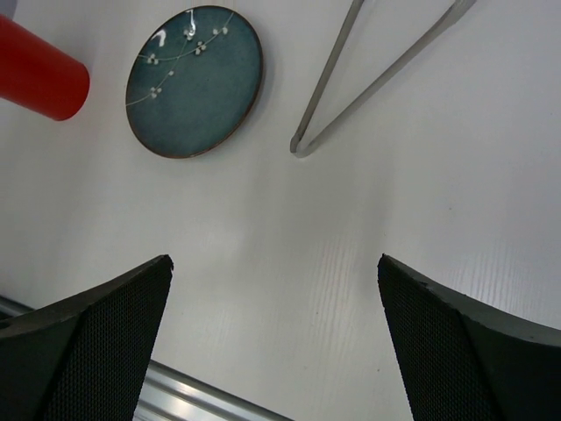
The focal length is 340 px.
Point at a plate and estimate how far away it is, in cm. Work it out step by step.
Location: (195, 78)
Endpoints: (145, 146), (242, 17)
Size in the image = √((242 − 145)² + (146 − 17)²) = 161 px
Real size ≈ 20.9 cm
Distance = focal length × real size ÷ size in the image = 340 × 20.9 ÷ 161 = 44.1 cm
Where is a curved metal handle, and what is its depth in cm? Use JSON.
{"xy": [457, 12], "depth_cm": 36.4}
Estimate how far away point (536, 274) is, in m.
0.310
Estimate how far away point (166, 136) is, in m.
0.461
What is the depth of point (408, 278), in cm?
11.5
